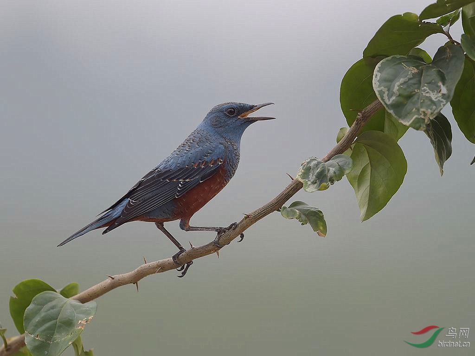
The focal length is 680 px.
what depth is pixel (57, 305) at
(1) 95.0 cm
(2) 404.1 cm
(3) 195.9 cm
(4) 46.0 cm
(4) 46.0 cm

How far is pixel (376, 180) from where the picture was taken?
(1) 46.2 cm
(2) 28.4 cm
(1) 46.2 cm

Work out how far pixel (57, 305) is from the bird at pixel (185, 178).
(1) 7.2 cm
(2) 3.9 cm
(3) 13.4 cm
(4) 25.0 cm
(3) 13.4 cm

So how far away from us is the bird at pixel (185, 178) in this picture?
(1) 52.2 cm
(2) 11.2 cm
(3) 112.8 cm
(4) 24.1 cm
(1) 52.2 cm

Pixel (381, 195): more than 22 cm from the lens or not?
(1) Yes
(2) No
(1) Yes

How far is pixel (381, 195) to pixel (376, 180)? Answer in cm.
1.2 cm.

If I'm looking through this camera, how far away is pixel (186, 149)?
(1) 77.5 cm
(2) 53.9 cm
(2) 53.9 cm

